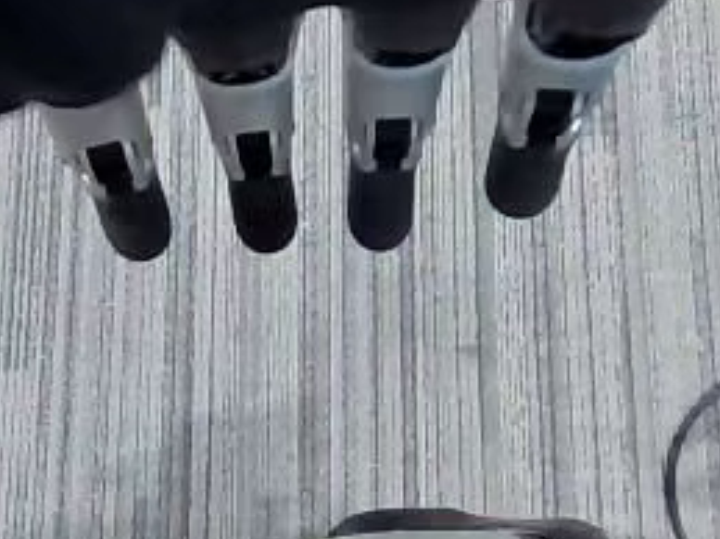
Any idea how far the surface at [279, 218] is from the surface at [496, 256] in cm?
38.8

Find the distance between the surface at [496, 256] and the camera. (Unit: cm)
61.8

Find the depth of the surface at [87, 251]. (Unit: cm)
61.2

Looking at this photo, what's the depth of the surface at [315, 270] in cm?
61.7

Along the viewing direction, how far away is the surface at [279, 218] in cm?
24.7

Next, the distance between the surface at [56, 295] and the surface at [87, 251]. (Unit: cm)
3.9

Along the viewing direction, how far away is the surface at [56, 295] in cm?
59.8

